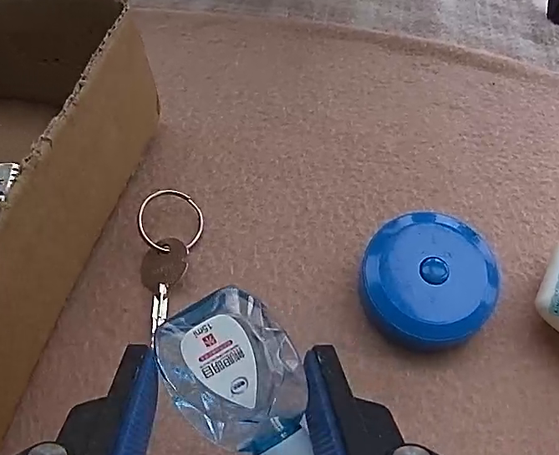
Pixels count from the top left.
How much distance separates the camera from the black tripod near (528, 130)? I can't answer that: there isn't a black tripod in the photo.
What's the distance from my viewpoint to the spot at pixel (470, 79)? I'd estimate 247mm.
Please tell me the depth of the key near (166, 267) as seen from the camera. Around 190mm.
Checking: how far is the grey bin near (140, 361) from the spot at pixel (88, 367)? I don't see the grey bin anywhere in the frame.
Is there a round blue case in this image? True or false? true
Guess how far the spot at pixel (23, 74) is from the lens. The depth is 228mm.
